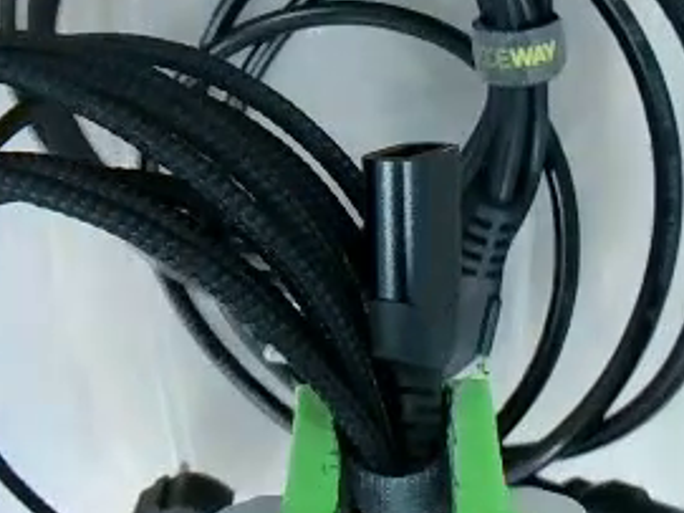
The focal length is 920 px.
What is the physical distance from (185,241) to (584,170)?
166 millimetres

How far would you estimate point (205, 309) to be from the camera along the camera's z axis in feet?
0.89

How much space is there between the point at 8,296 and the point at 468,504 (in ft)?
0.68

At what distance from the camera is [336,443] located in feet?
0.43

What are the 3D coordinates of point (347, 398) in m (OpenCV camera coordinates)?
(0.001, 0.020, 0.130)

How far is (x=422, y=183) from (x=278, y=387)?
17.0 centimetres

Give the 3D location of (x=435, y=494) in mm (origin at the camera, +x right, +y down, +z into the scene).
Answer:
(14, 37, 138)

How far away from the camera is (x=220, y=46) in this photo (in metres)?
0.24

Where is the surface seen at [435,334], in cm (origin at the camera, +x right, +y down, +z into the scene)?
(1.3, 1.1, 13.0)

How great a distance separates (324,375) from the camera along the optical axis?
0.421 feet

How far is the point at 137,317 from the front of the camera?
11.42 inches

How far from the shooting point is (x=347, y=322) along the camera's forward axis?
12.7cm

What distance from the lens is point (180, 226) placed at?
123mm

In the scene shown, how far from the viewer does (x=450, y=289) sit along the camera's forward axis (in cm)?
12.9

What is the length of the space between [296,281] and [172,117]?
0.03 metres

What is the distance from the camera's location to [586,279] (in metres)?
0.27
